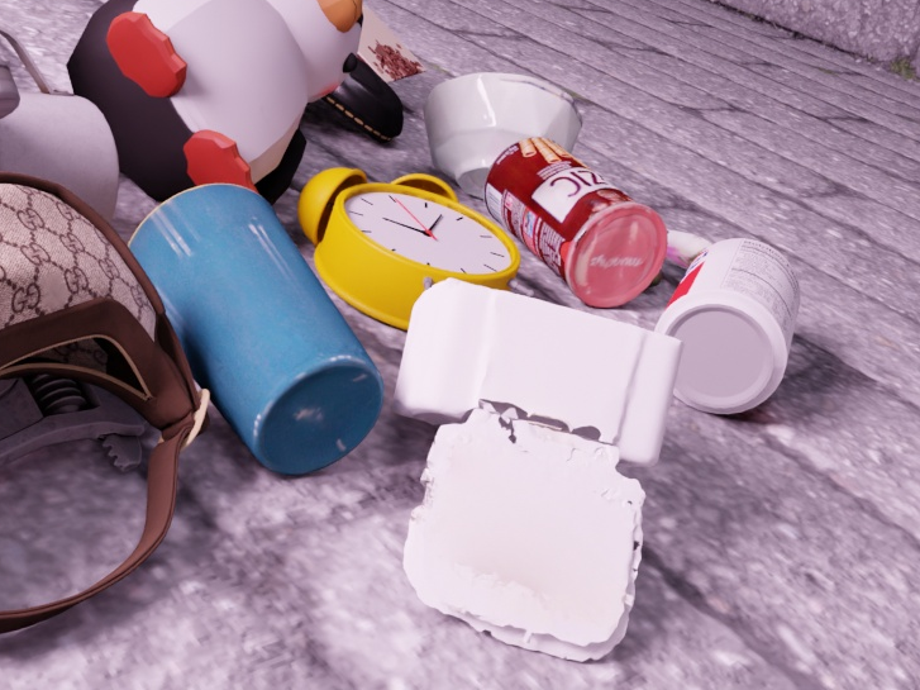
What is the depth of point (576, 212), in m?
0.725
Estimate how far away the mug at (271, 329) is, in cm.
49.4
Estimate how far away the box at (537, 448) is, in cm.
46.4
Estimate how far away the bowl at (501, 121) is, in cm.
84.4
